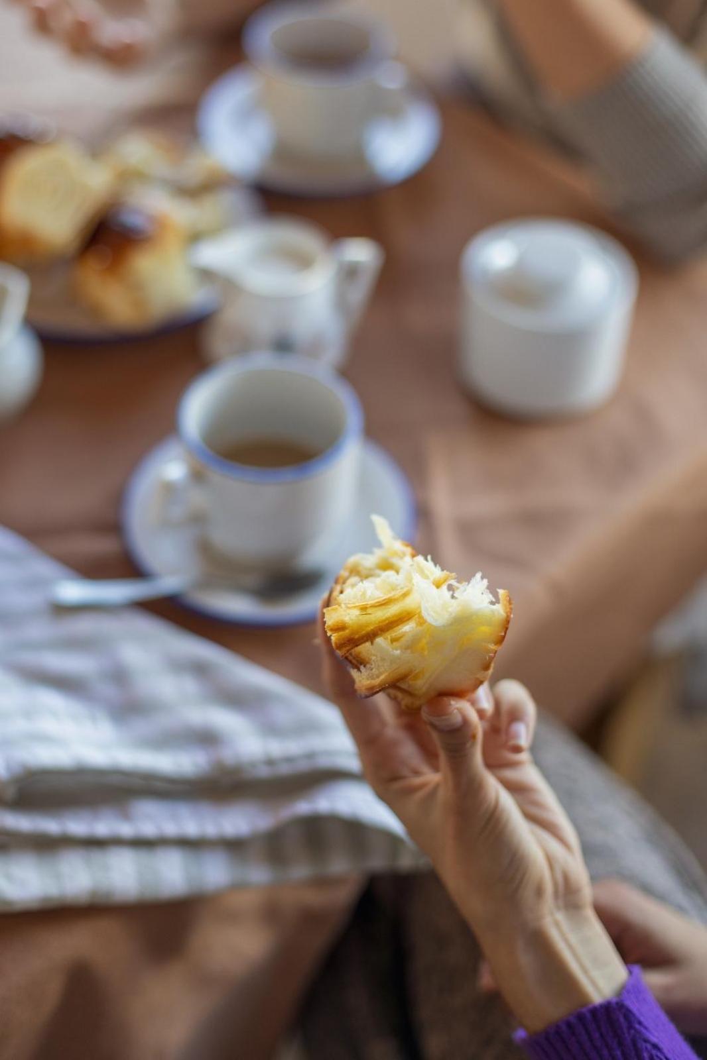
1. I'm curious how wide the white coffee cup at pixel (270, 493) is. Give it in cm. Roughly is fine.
9 cm
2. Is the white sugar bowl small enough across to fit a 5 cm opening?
Nope
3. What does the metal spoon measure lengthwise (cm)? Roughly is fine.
13 cm
